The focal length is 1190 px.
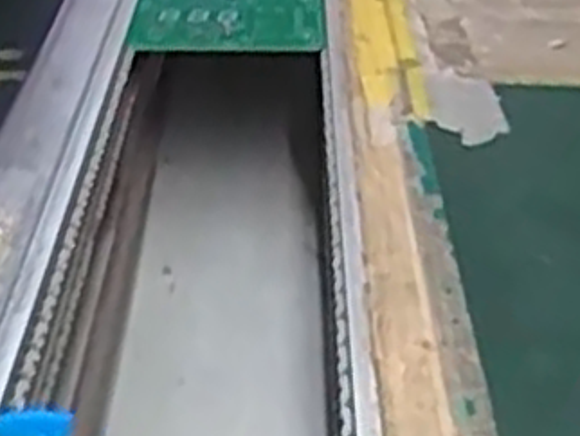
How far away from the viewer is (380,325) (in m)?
0.474

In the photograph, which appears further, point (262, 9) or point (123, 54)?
point (262, 9)

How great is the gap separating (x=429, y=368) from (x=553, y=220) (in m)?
0.147

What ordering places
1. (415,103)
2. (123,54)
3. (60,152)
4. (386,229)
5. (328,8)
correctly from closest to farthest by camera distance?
(386,229), (60,152), (415,103), (123,54), (328,8)

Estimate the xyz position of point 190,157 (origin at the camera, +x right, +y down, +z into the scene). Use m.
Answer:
(-0.071, -0.043, 0.859)

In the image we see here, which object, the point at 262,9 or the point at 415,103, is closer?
the point at 415,103

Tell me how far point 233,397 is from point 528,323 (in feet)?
0.665

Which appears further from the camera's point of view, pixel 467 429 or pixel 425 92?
pixel 425 92

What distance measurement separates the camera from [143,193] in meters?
0.765

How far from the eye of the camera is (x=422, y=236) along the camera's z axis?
53.2 centimetres

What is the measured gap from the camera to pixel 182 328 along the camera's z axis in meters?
0.670

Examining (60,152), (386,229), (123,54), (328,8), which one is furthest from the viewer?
(328,8)

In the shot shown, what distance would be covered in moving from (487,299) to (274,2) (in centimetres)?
44.5

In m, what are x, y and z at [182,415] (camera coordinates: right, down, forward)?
(-0.055, 0.102, 0.621)

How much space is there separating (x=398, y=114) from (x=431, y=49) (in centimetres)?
12.1

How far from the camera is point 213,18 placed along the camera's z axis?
0.824 metres

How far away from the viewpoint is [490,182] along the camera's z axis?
0.594 meters

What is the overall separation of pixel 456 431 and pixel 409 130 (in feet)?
0.843

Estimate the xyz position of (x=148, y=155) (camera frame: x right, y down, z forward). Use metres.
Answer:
(-0.096, -0.043, 0.823)

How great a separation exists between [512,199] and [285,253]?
20.8 centimetres

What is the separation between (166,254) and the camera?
75.4 centimetres

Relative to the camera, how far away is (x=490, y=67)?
741 millimetres

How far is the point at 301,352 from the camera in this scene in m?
0.646
